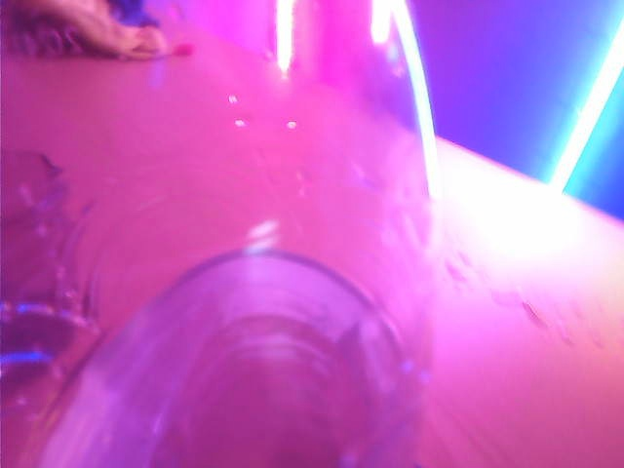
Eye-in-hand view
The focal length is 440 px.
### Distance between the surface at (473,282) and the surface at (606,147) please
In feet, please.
Approx. 4.7 feet.

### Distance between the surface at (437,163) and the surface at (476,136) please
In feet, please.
Approx. 4.6 feet.

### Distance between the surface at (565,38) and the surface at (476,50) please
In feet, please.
Approx. 1.0 feet.

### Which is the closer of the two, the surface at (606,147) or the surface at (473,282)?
The surface at (473,282).

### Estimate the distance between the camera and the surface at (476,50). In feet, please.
Approx. 5.5 feet.

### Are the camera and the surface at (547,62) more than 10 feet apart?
Nope.

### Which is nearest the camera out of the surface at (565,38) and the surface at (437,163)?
The surface at (437,163).

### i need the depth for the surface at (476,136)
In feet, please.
Approx. 6.0 feet.

